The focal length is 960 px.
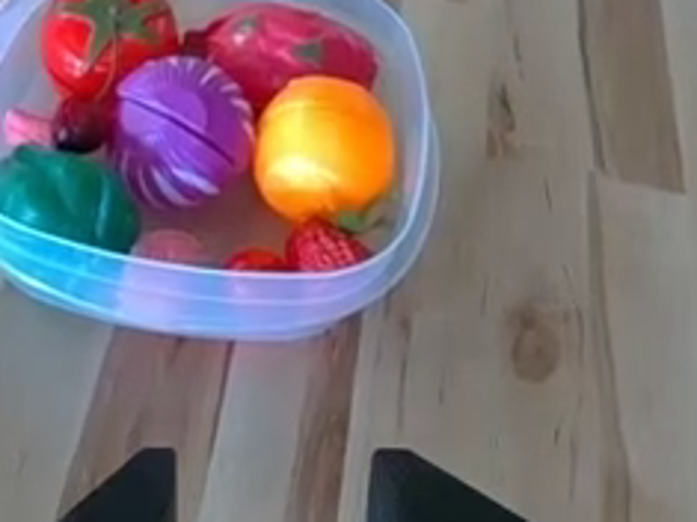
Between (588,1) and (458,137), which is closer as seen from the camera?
(458,137)

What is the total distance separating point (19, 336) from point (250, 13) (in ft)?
0.506

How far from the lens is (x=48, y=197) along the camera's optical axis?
0.306 metres

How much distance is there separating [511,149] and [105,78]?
0.572 feet

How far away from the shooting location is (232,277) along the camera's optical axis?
0.300 meters

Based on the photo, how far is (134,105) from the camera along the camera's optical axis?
33.0 cm

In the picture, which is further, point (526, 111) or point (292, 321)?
point (526, 111)

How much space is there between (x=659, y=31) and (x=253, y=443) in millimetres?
312

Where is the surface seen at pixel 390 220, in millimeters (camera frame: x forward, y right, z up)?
(355, 13, 14)

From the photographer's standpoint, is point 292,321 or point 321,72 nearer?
point 292,321

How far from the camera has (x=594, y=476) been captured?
33.2 centimetres

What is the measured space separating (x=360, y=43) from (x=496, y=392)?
142mm

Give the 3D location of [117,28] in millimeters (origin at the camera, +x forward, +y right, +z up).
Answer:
(351, -86, 86)

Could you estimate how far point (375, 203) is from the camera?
0.343 m

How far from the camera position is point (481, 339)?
0.357 meters

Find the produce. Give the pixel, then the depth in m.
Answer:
(226,131), 0.334 m

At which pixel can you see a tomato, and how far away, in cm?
(111, 22), 35.1 cm

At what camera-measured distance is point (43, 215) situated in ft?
0.995

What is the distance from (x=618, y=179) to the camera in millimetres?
426
